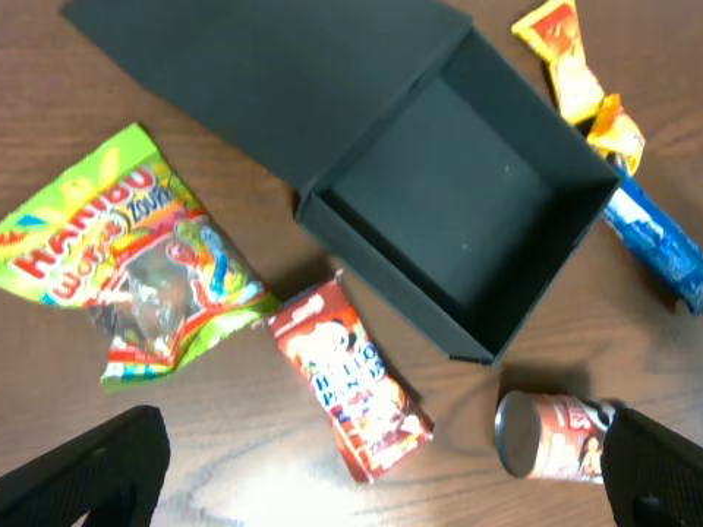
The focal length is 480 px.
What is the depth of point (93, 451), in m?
0.073
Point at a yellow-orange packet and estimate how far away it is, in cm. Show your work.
Position in the image: (617, 138)
Opposite edges: (596, 116), (644, 147)
Size in the image = √((644 − 596)² + (147 − 116)²) = 57 px
Physical size ≈ 5.5 cm
Distance = focal length × physical size / size in the image = 480 × 5.5 / 57 = 46.3 cm
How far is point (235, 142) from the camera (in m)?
0.346
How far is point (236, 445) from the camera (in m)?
0.363
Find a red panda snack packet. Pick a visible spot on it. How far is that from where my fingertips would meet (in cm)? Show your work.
Where the fingertips would meet: pixel (376, 431), depth ≈ 9.5 cm
Red panda snack packet: pixel (382, 429), depth ≈ 34.7 cm
Ahead = object depth − fingertip depth = 34.7 − 9.5 = 25.2 cm
Right of the fingertips ≈ 0.2 cm
Down from the fingertips ≈ 8.8 cm
Total distance = √(ahead² + right² + down²) = √(25.2² + 0.2² + 8.8²) = 26.7 cm
